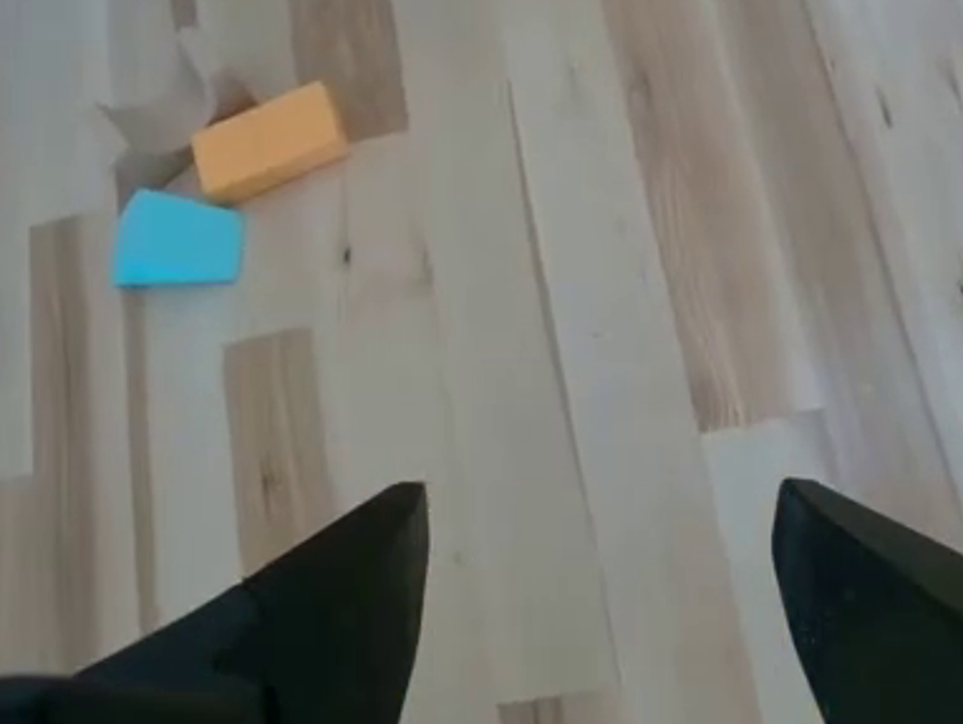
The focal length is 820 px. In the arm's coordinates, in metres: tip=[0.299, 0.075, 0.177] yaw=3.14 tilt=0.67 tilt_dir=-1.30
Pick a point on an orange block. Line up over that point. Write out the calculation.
Orange block: pixel (283, 137)
Spot straight below the gripper: (667, 580)
Offset right in the image ≈ -0.143 m
Offset up in the image ≈ 0.174 m
Image right, in the arm's axes = (cos(yaw), sin(yaw)) = (cos(3.14), sin(3.14)) = (-1.000, 0.002)
Image up, in the arm's axes = (-sin(yaw), cos(yaw)) = (-0.002, -1.000)
Move = offset right * image right + offset up * image up = -0.143 * (-1.000, 0.002) + 0.174 * (-0.002, -1.000) = (0.143, -0.174) m
New position = tip + move = (0.299, 0.075) + (0.143, -0.174) = (0.442, -0.099) m
Distance to move = sqrt(0.143^2 + (-0.174)^2) = 0.225 m
Lined up before the move (within 0.02 m)? 0.225 >= 0.02, so no
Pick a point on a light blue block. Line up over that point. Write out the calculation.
Light blue block: pixel (177, 248)
Spot straight below the gripper: (667, 580)
Offset right in the image ≈ -0.184 m
Offset up in the image ≈ 0.129 m
Image right, in the arm's axes = (cos(yaw), sin(yaw)) = (cos(3.14), sin(3.14)) = (-1.000, 0.002)
Image up, in the arm's axes = (-sin(yaw), cos(yaw)) = (-0.002, -1.000)
Move = offset right * image right + offset up * image up = -0.184 * (-1.000, 0.002) + 0.129 * (-0.002, -1.000) = (0.184, -0.129) m
New position = tip + move = (0.299, 0.075) + (0.184, -0.129) = (0.483, -0.054) m
Distance to move = sqrt(0.184^2 + (-0.129)^2) = 0.225 m
Lined up before the move (within 0.02 m)? 0.225 >= 0.02, so no
